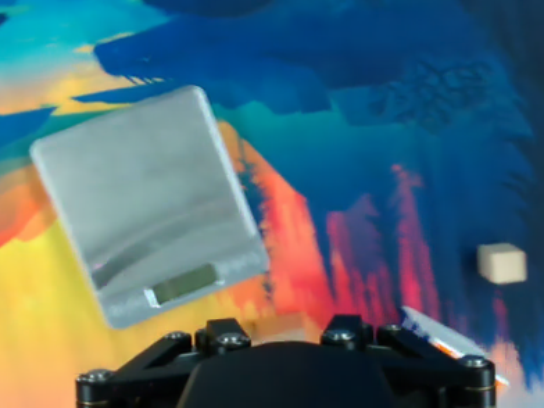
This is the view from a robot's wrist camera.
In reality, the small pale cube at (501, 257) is 2.9 cm wide.
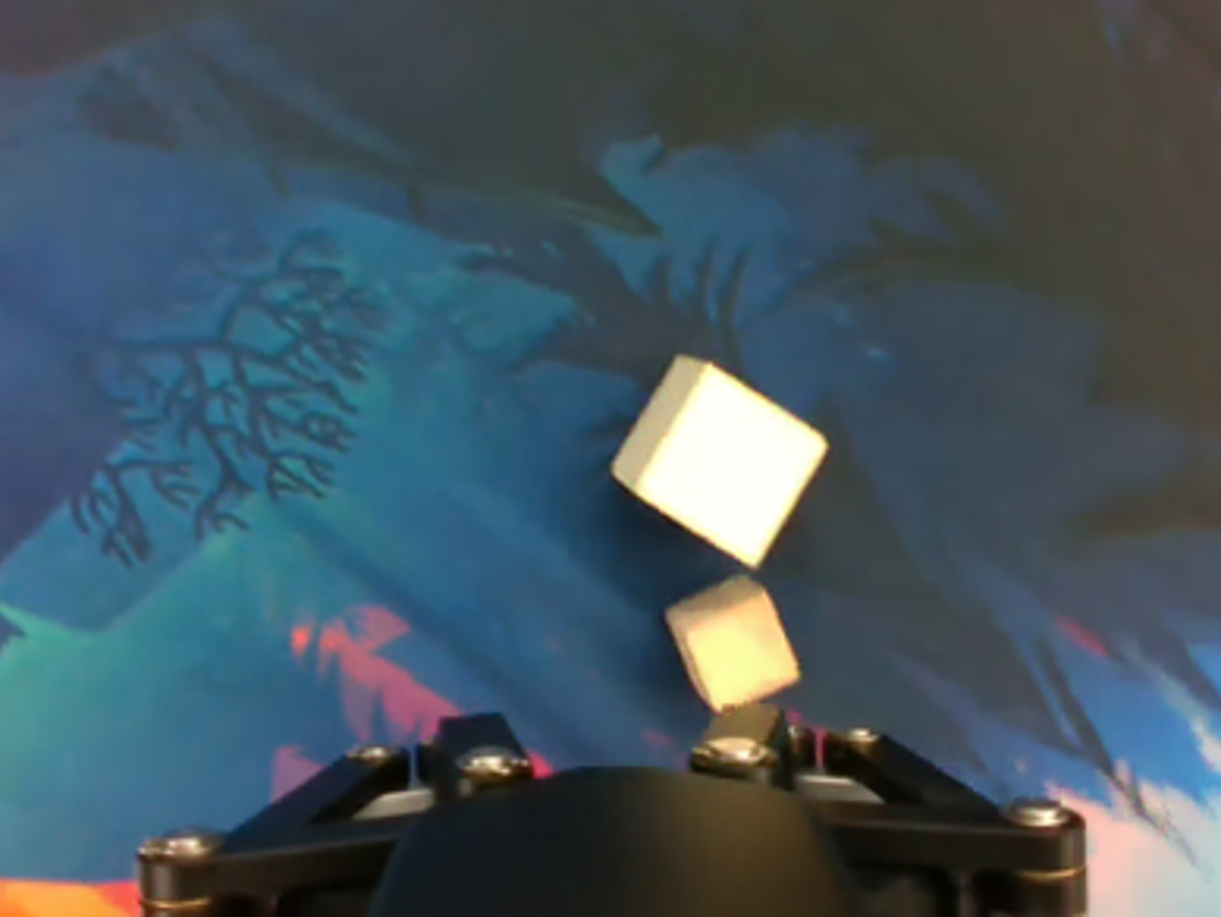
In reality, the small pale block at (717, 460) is 3.8 cm wide.
